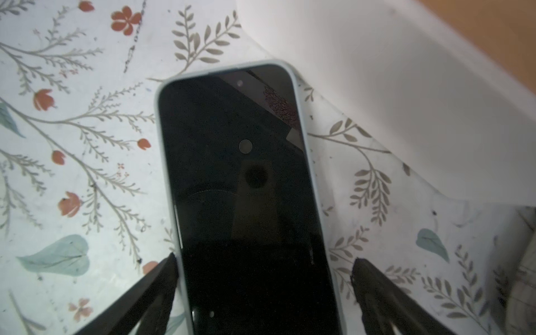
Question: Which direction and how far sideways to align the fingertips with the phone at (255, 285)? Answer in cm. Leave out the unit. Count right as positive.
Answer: -0.6

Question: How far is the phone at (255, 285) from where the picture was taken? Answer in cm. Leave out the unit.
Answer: 9.4

